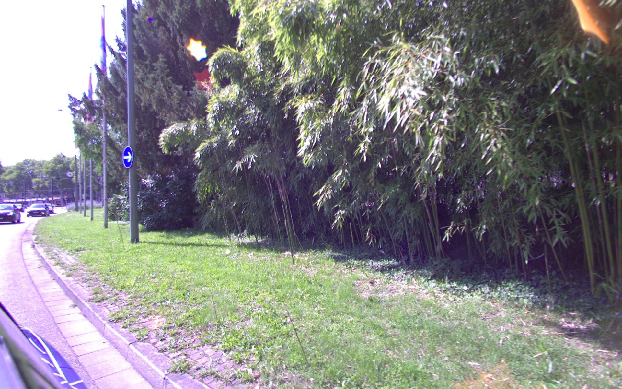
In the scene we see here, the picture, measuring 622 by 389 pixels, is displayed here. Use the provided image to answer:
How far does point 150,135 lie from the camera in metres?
14.1

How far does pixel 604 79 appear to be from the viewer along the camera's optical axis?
2.90 meters

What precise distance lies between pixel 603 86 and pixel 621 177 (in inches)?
43.3

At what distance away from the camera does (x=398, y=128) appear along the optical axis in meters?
4.81

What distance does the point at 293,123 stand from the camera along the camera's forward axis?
6.59 m

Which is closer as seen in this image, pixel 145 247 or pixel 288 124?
pixel 288 124

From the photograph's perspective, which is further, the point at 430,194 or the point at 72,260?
the point at 72,260

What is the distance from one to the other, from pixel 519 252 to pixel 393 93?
142 inches

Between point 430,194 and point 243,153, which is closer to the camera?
point 430,194

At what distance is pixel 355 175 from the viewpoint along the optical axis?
5203mm

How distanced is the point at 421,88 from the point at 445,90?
204 mm

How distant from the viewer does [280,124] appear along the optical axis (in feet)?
21.2

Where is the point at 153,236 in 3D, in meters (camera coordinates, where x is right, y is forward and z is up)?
(-5.06, 10.71, -1.38)

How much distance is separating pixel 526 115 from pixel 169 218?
11525mm

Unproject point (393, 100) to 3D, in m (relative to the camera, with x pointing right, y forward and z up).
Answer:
(0.70, 2.58, 0.73)

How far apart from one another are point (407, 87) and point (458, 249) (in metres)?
5.53

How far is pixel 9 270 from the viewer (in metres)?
7.14

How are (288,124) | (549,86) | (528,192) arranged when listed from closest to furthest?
1. (549,86)
2. (528,192)
3. (288,124)

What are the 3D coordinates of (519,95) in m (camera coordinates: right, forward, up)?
(1.91, 2.89, 0.85)

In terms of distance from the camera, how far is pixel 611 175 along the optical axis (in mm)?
3423

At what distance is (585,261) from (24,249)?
14509 millimetres

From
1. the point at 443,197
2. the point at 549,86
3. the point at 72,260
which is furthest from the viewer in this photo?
the point at 72,260

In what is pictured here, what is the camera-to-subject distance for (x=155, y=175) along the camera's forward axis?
11804 millimetres
